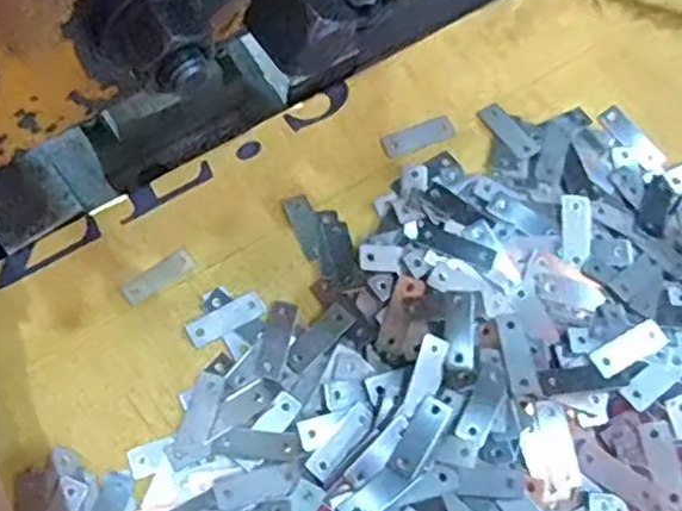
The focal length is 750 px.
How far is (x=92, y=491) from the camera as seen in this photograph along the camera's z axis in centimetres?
29.3

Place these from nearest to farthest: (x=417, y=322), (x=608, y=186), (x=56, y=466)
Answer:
1. (x=56, y=466)
2. (x=417, y=322)
3. (x=608, y=186)

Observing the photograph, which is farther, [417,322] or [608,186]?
[608,186]

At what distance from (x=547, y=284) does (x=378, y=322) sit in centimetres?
7.6

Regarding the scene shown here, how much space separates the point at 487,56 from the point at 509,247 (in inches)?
4.20

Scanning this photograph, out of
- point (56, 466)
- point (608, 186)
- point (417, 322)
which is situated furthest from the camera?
point (608, 186)

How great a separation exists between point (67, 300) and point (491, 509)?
0.654ft

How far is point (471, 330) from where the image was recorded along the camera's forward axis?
0.329 metres

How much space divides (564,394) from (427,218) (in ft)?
0.315

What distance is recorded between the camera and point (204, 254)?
0.341 m

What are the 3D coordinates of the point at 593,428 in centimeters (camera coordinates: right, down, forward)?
(10.3, 7.2, 32.0)

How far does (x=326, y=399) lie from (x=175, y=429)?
6.5 centimetres

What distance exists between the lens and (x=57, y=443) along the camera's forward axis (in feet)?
0.976

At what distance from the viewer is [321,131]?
0.366 meters

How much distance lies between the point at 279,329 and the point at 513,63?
0.603 ft

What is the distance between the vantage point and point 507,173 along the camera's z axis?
36.4cm

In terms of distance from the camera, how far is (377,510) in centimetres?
29.6

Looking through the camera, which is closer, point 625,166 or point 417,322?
point 417,322

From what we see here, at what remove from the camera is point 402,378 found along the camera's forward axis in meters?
0.321

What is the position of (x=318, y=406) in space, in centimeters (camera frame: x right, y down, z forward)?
(-1.0, 6.4, 31.4)

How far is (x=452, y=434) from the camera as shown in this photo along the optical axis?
0.312m

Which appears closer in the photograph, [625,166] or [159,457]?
[159,457]

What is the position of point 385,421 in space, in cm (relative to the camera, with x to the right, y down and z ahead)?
(1.8, 6.9, 31.3)
